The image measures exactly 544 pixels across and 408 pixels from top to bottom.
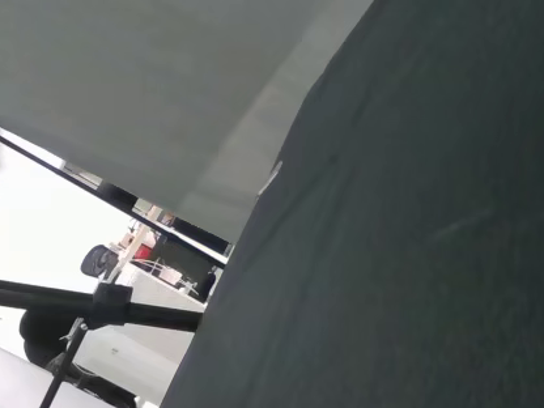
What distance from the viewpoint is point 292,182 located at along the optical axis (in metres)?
0.634

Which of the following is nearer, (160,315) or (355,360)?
(355,360)

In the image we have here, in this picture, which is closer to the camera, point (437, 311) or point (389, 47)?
point (437, 311)

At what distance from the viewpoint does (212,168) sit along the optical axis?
7.225 feet

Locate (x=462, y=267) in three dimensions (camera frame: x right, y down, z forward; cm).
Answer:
(5.7, 1.9, 23.6)

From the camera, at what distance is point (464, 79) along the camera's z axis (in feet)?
1.139

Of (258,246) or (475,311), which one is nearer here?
(475,311)

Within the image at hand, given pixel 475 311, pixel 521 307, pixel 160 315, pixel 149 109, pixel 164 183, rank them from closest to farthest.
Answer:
pixel 521 307 → pixel 475 311 → pixel 160 315 → pixel 149 109 → pixel 164 183

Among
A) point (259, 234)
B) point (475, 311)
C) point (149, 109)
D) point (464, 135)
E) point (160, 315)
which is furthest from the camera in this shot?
point (149, 109)

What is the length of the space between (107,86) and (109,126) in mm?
154

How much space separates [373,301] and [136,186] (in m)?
2.085

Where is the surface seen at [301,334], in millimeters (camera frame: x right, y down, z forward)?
(13, 59, 358)

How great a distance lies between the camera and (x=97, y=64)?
192.8cm

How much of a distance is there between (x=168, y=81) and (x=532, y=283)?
1.794 meters

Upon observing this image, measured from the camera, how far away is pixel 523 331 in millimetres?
184

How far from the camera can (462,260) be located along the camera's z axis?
239 millimetres

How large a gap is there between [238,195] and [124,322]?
1.597m

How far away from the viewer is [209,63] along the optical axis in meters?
1.857

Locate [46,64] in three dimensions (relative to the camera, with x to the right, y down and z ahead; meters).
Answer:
(-0.539, -0.333, 1.965)

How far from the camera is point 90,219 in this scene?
22.298ft

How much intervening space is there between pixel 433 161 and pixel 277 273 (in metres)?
0.183

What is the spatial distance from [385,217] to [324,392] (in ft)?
0.290

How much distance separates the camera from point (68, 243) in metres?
6.715
